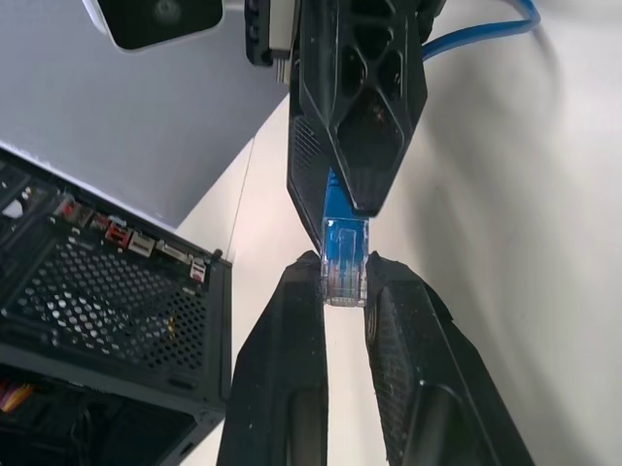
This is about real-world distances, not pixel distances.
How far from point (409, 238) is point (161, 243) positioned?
0.250m

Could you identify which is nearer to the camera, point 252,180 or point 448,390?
point 448,390

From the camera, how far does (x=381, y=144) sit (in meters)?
0.083

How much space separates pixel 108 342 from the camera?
0.249 metres

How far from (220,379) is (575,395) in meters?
0.239

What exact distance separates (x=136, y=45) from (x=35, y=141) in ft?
1.903

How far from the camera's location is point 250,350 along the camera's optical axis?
0.066 meters

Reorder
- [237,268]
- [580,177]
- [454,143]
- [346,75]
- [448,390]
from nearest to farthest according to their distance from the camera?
[448,390] → [346,75] → [580,177] → [454,143] → [237,268]

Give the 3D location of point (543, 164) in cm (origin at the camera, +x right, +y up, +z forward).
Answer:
(10.6, 3.2, 17.3)

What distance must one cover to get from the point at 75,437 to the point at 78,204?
0.326 metres

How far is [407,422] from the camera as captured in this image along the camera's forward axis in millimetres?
63

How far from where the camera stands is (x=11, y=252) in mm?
256

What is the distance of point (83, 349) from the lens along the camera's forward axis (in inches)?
9.12

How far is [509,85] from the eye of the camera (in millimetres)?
210

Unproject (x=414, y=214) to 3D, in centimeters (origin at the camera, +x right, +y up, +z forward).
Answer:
(6.0, 1.2, 22.3)

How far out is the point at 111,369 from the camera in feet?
0.765

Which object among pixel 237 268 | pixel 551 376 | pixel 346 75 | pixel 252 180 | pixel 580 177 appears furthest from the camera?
pixel 252 180

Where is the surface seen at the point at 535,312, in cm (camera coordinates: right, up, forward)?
(8.6, -3.0, 14.6)

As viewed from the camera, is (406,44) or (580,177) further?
(580,177)

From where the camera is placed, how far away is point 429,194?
0.221m

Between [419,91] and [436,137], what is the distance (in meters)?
0.167

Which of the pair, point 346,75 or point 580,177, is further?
point 580,177

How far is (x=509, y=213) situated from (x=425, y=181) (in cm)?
6.3
